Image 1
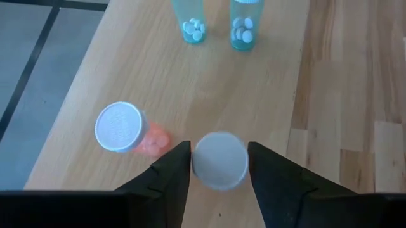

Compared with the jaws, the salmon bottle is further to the left in the image.
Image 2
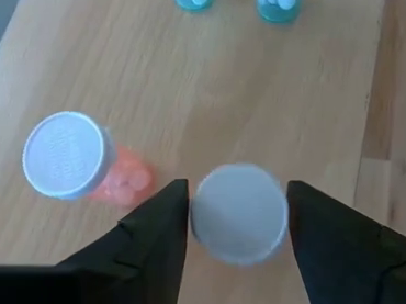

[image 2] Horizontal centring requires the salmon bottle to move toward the right.
